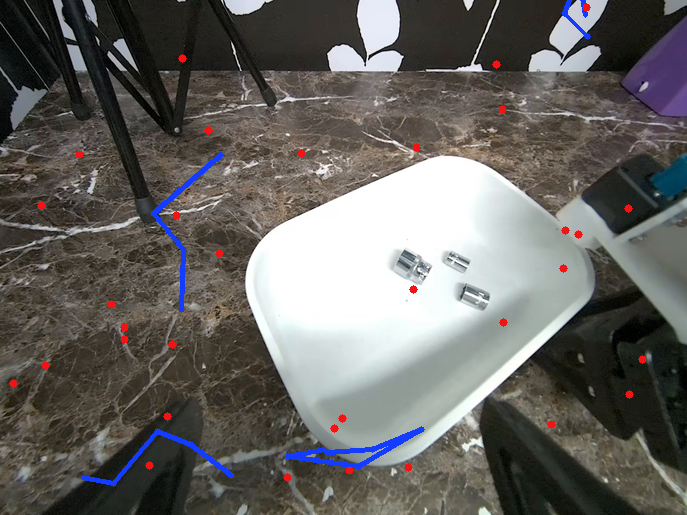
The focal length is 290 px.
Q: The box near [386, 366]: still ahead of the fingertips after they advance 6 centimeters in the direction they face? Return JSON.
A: {"value": true}
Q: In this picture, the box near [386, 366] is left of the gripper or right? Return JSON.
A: {"value": "right"}
